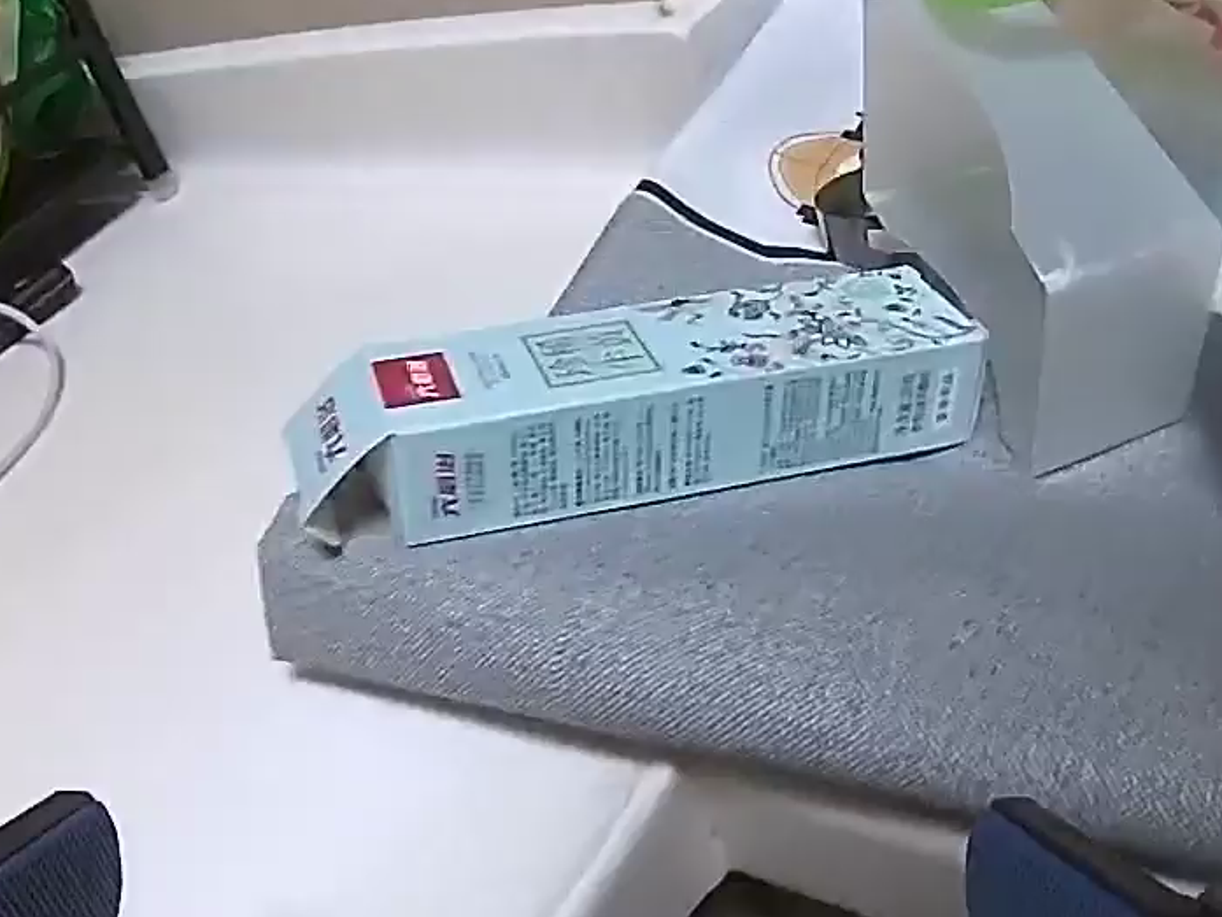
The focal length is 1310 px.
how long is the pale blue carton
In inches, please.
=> 5.9
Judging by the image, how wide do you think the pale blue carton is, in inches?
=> 1.7
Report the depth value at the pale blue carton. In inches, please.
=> 10.4
